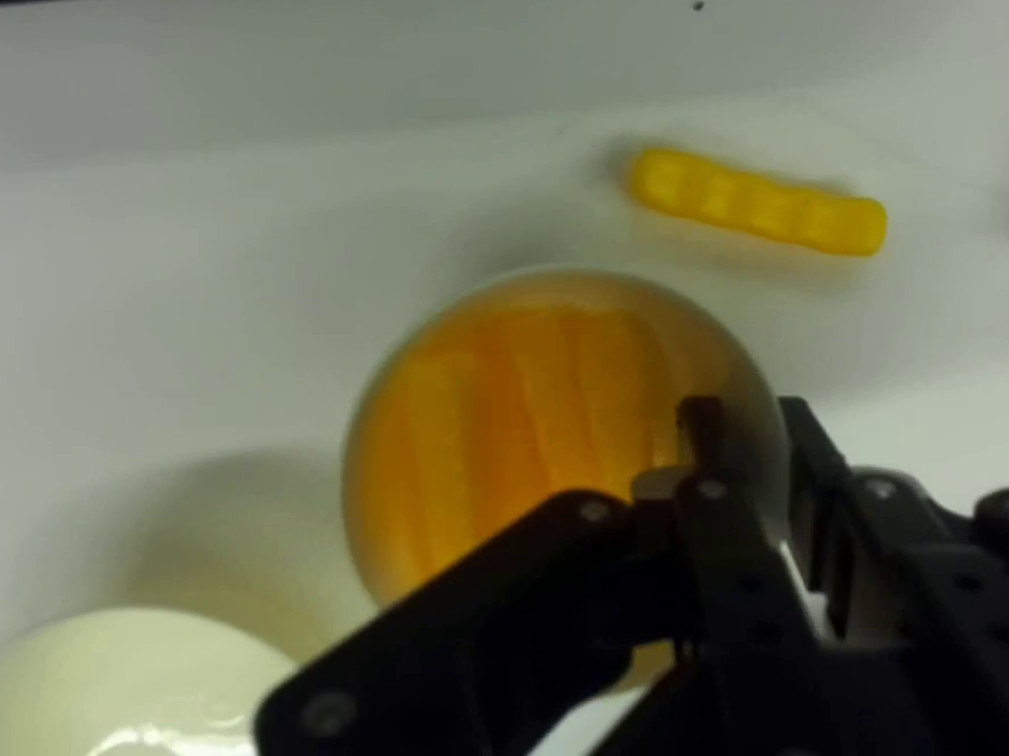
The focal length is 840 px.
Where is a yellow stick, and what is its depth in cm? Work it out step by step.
Position in the image: (761, 204)
Opposite edges: (626, 171), (886, 236)
Size in pixels = √((886 − 626)² + (236 − 171)²) = 268 px
Real size ≈ 5.3 cm
Depth = focal length × real size ÷ size in pixels = 840 × 5.3 ÷ 268 = 16.6 cm
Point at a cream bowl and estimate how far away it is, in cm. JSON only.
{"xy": [114, 682], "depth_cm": 17.0}
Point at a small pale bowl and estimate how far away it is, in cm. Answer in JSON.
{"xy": [714, 347], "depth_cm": 16.8}
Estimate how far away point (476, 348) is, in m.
0.170
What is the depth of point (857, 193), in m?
0.178
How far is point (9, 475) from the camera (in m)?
0.184
